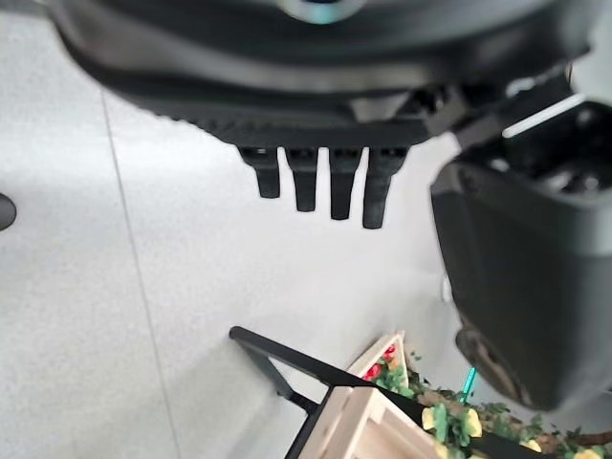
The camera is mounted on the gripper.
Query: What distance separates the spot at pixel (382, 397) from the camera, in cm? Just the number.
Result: 41.7
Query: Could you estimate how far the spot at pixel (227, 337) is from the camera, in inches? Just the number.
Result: 26.6
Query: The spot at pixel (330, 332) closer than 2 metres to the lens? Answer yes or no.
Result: yes
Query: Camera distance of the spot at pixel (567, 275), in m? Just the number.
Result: 0.063
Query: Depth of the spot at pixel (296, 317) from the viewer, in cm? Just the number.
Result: 87.4
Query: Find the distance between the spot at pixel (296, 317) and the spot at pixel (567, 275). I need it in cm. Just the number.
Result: 85.4
